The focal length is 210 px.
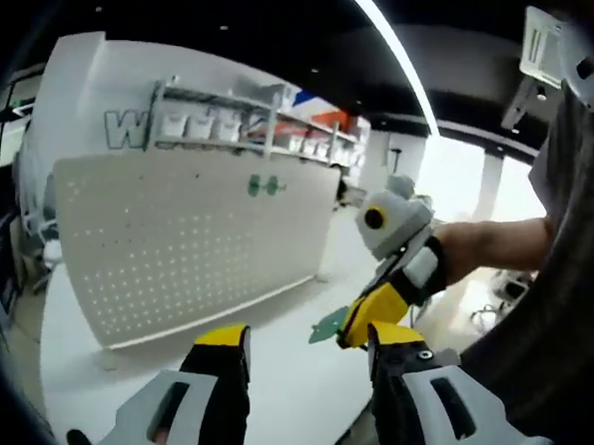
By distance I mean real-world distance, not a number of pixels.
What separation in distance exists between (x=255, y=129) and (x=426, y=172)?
4.13 metres

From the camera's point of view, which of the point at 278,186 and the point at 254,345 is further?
the point at 278,186

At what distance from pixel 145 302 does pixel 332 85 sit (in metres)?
4.02

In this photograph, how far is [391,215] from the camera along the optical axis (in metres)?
0.20

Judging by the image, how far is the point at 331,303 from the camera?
586 mm

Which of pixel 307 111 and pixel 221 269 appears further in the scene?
pixel 307 111

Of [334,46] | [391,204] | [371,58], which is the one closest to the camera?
[391,204]

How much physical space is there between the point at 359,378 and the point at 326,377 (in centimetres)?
6.9

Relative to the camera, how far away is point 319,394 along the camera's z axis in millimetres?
293

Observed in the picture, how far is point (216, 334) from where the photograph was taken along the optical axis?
0.296 ft

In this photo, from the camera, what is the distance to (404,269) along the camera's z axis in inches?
5.48

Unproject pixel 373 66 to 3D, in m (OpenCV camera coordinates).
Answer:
(1.111, -2.343, 2.379)

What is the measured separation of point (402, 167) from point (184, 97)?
4930 mm

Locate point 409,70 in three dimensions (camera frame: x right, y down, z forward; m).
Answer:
(1.378, -1.919, 1.860)

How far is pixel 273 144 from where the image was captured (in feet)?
10.05

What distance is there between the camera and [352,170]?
15.244 ft

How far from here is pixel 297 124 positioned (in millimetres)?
3353

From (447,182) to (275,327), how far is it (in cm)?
536.1

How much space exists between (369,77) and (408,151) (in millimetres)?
2643

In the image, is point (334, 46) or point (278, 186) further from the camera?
point (334, 46)

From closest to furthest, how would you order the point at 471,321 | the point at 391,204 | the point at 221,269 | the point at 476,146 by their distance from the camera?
1. the point at 391,204
2. the point at 221,269
3. the point at 471,321
4. the point at 476,146

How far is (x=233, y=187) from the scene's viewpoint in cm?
39.8

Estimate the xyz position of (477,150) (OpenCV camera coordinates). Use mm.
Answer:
(4413, -1824, 3572)
